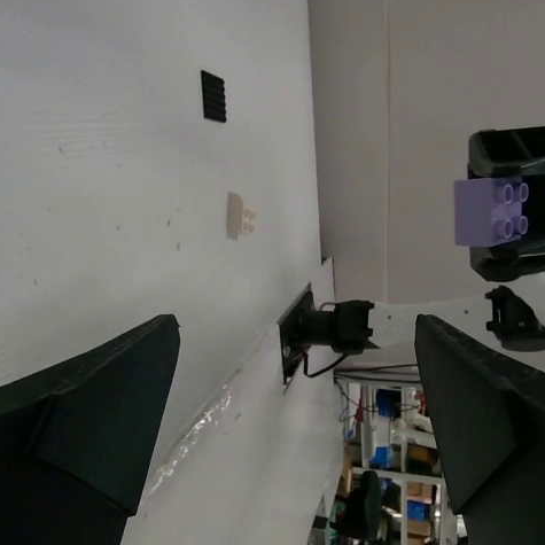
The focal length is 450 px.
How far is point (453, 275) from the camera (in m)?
1.024
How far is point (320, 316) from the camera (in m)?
0.788
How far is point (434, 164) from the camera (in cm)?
95.8
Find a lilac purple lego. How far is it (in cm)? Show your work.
Pixel: (489, 218)
Endpoints: (454, 212), (522, 212)
Span in pixels = 522 − 454 = 68 px
True span ≈ 3.2 cm
Depth = focal length × true span / span in pixels = 450 × 3.2 / 68 = 21.2 cm
